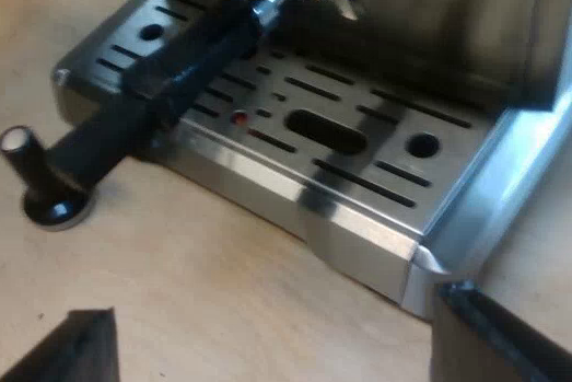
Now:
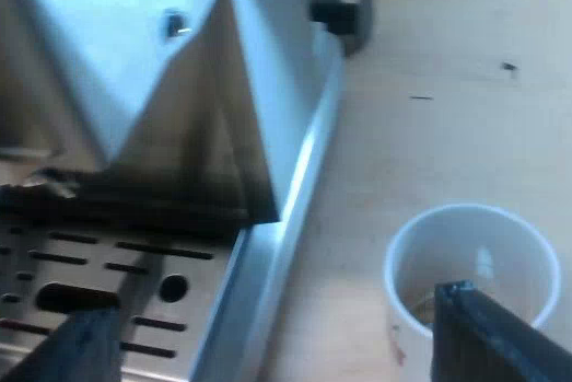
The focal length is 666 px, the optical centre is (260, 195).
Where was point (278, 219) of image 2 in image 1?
[551, 108]
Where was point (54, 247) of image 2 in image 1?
[310, 79]
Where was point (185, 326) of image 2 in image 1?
[429, 183]
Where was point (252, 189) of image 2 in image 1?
[541, 67]
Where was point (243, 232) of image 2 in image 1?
[509, 111]
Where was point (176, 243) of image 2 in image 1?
[433, 104]
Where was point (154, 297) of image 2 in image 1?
[402, 148]
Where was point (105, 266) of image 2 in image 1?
[357, 108]
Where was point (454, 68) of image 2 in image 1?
out of view
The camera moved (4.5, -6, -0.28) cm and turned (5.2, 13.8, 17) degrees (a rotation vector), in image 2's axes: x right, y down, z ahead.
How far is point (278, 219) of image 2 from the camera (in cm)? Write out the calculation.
In image 1: (551, 108)
Lens distortion: small
Without the rotation = (551, 108) rotated by (-5.2, -13.8, -17) degrees = (349, 120)
Shift in y = 120 - 219 = -99 px
Pixels from centre = 120 - 195 = -75 px
Depth = (focal length * move down - pixels from centre * move ahead) / shift = (666 * (-6) - (-75) * (-0.28)) / (-99) = (-3996 - 21) / (-99) = -4017 / (-99) = 40.6 cm
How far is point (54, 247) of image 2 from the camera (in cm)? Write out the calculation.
In image 1: (310, 79)
Lens distortion: small
Without the rotation = (310, 79) rotated by (-5.2, -13.8, -17) degrees = (123, 153)
Shift in y = 153 - 247 = -94 px
Pixels from centre = 153 - 195 = -42 px
Depth = (focal length * move down - pixels from centre * move ahead) / shift = (666 * (-6) - (-42) * (-0.28)) / (-94) = (-3996 - 11.76) / (-94) = -4007.76 / (-94) = 42.6 cm
